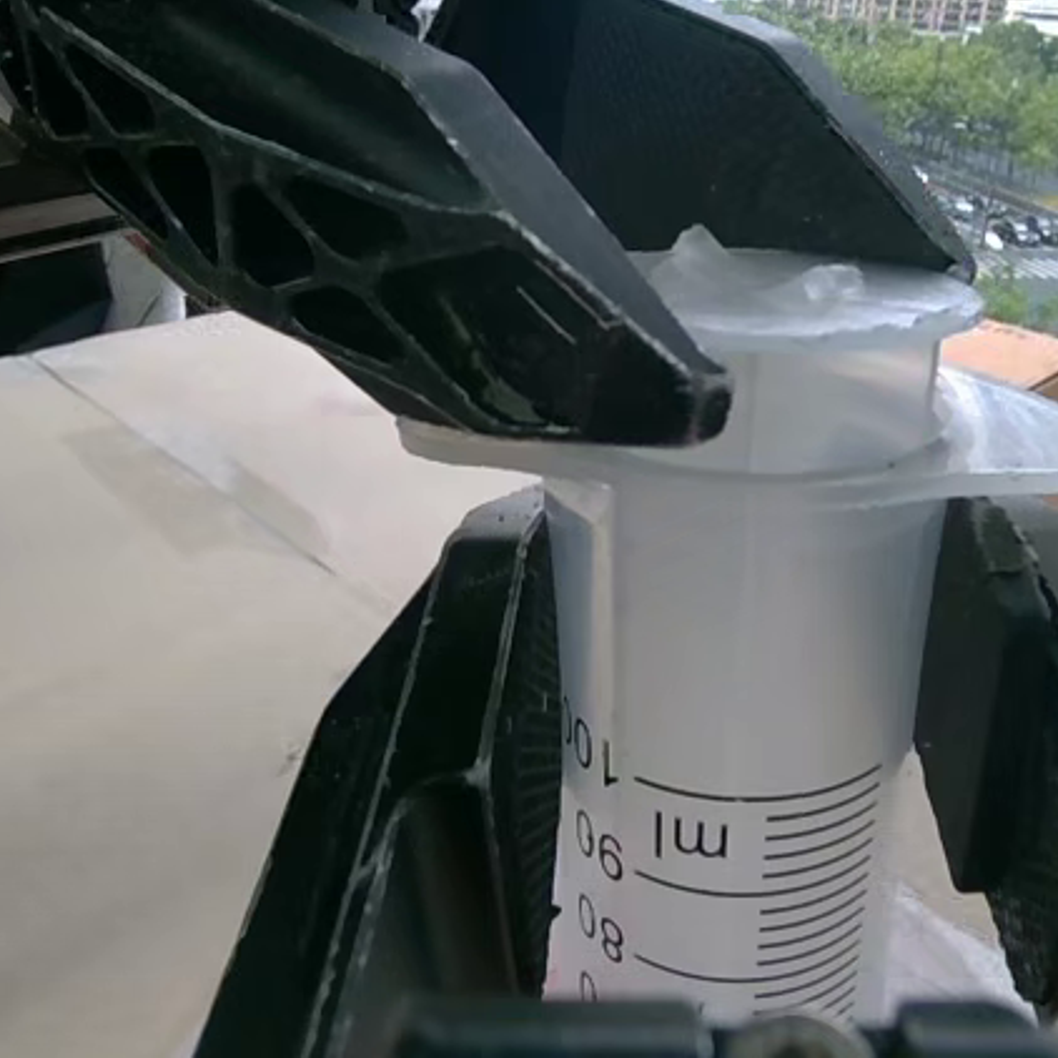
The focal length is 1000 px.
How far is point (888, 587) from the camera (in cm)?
8.0
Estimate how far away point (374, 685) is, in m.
0.07
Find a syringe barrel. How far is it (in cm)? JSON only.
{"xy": [738, 612], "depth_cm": 7.8}
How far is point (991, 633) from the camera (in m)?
0.07
